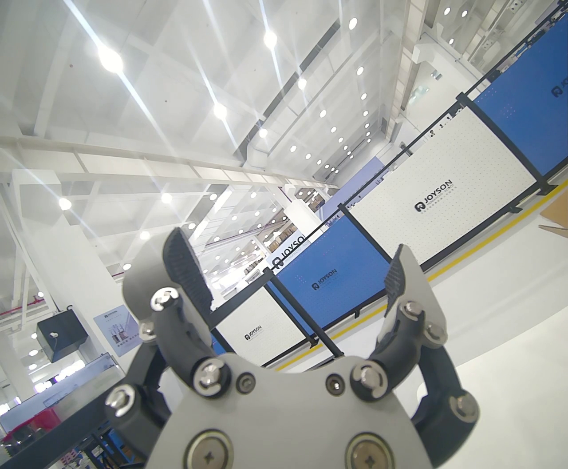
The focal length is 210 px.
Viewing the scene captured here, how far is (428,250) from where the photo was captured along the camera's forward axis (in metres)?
2.193

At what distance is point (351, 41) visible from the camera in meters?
8.566

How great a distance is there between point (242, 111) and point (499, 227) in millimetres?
9039

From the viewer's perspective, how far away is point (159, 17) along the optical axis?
15.361 feet

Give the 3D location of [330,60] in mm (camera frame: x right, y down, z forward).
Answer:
(1730, -7449, 8749)

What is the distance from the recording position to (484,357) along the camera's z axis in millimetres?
412

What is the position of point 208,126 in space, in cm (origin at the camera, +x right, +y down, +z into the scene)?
(-309.9, -416.7, 801.3)

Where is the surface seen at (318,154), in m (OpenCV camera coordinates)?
(1.891, -5.225, 13.761)

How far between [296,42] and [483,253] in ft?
30.571

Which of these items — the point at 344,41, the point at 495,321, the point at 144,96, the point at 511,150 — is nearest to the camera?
the point at 495,321

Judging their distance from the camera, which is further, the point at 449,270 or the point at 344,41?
the point at 344,41

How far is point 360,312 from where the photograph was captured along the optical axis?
8.646ft

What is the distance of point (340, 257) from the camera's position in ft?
8.388

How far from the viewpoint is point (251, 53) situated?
6.860 metres

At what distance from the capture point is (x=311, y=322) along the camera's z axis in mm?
669

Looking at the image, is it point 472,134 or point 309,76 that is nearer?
point 472,134

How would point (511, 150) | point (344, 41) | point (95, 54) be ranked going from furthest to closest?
point (344, 41) → point (95, 54) → point (511, 150)

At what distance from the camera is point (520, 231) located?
1628 millimetres

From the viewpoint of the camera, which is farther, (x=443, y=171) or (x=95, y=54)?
(x=95, y=54)

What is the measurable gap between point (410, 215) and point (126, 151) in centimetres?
838.4

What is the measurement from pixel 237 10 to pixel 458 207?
304.28 inches

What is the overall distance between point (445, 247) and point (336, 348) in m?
2.088

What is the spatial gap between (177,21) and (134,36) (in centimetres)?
114.2
